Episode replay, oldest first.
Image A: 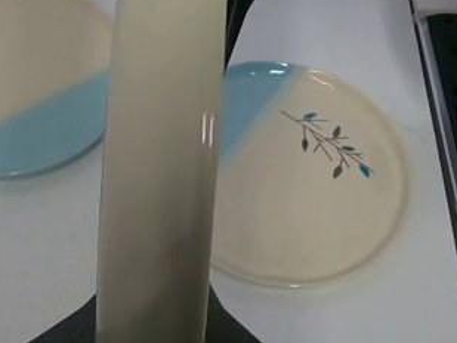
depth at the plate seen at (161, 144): 7.6 centimeters.
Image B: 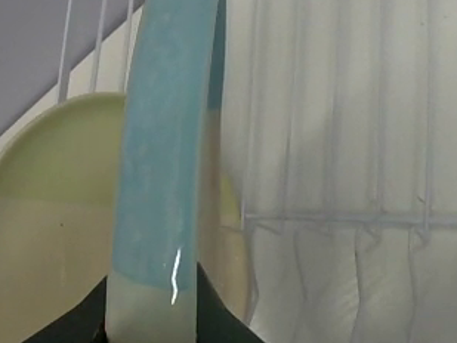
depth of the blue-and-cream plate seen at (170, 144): 9.6 centimeters.
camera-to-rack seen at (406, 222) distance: 39.3 centimeters.
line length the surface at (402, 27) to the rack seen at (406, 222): 13.9 centimeters.
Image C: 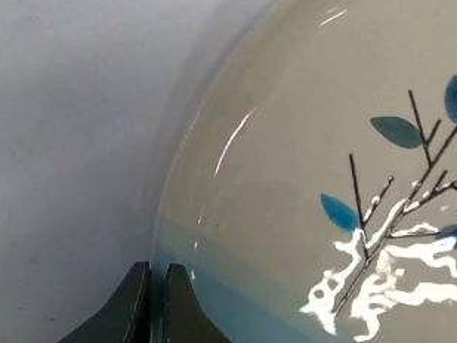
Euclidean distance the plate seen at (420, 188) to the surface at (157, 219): 6.7 centimeters.
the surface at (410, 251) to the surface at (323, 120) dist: 4.0 centimeters.
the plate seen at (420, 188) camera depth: 15.0 centimeters.
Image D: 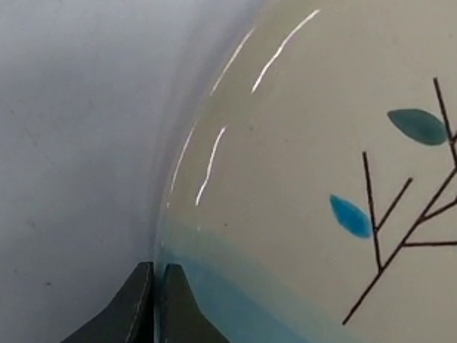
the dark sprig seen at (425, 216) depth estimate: 15.1 centimeters.
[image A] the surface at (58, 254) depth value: 41.2 centimeters.
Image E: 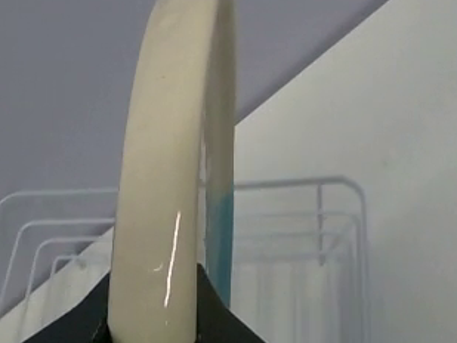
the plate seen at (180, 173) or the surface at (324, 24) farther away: The surface at (324, 24).
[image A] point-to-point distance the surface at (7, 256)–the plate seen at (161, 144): 36.9 centimeters.
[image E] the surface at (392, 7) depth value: 68.0 centimeters.
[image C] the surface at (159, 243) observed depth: 14.3 centimeters.
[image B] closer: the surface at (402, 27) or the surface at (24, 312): The surface at (24, 312).
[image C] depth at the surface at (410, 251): 14.9 centimeters.
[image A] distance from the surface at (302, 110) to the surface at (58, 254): 23.8 centimeters.
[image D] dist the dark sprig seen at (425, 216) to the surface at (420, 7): 5.5 centimeters.
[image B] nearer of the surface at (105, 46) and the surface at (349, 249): The surface at (349, 249).
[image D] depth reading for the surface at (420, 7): 16.0 centimeters.
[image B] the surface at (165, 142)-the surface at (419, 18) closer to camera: The surface at (165, 142).
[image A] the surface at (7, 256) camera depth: 40.6 centimeters.
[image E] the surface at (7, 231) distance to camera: 49.9 centimeters.
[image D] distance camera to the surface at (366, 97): 15.3 centimeters.
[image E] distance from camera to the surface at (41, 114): 45.1 centimeters.
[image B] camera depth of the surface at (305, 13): 44.3 centimeters.
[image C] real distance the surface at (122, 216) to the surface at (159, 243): 1.1 centimeters.
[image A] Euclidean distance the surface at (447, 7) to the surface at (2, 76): 42.6 centimeters.
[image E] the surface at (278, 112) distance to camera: 62.7 centimeters.
